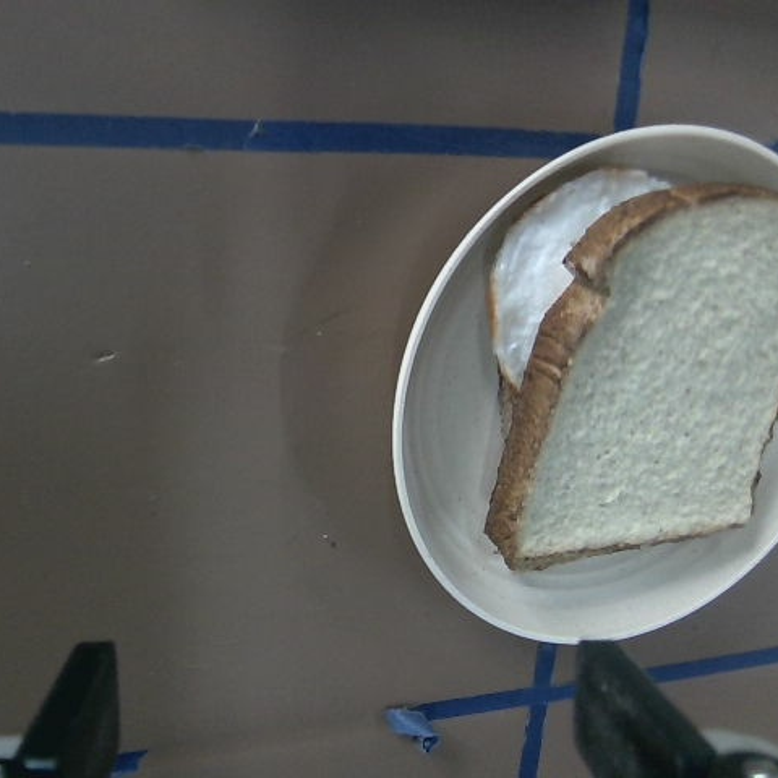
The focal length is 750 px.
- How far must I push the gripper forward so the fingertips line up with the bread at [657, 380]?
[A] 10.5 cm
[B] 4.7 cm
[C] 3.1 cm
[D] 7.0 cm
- A
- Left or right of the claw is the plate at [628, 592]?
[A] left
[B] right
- B
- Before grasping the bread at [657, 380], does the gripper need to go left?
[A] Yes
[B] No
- B
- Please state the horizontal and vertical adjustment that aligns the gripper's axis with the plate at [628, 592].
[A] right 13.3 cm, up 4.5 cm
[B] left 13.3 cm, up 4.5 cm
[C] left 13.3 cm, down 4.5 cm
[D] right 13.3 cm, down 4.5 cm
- D
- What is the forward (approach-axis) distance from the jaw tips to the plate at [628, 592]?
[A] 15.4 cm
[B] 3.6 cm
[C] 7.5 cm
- A
